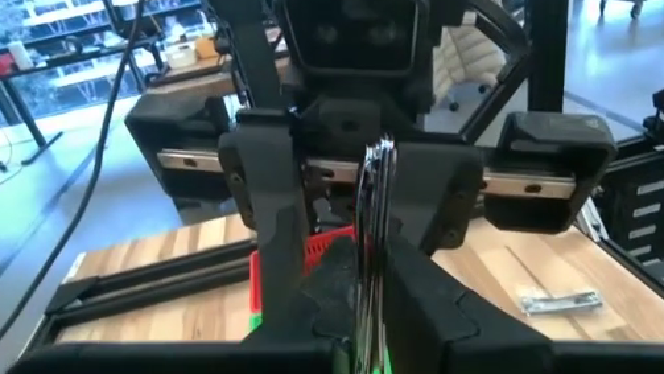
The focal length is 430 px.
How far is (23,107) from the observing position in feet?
12.814

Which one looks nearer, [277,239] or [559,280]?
[277,239]

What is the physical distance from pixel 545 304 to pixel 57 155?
435.1cm

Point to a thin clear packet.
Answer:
(374, 202)

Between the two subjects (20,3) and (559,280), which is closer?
(559,280)

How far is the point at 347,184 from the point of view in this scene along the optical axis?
0.178 meters

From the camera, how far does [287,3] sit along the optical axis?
0.428 ft

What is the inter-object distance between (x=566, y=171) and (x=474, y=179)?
0.133 ft

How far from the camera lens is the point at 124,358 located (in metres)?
0.034

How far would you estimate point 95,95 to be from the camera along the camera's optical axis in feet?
13.395

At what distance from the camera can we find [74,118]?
415.1 centimetres

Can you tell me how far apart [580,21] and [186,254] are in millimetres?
4929

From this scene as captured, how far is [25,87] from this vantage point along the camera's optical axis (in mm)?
3928

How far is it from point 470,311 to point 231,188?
0.398 feet

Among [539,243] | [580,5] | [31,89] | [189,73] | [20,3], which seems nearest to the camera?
[539,243]

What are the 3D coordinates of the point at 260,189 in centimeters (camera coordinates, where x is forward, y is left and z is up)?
(15.3, 2.5, -0.1)

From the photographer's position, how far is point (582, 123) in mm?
147

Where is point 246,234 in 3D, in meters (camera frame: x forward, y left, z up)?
(0.709, 0.142, -0.078)
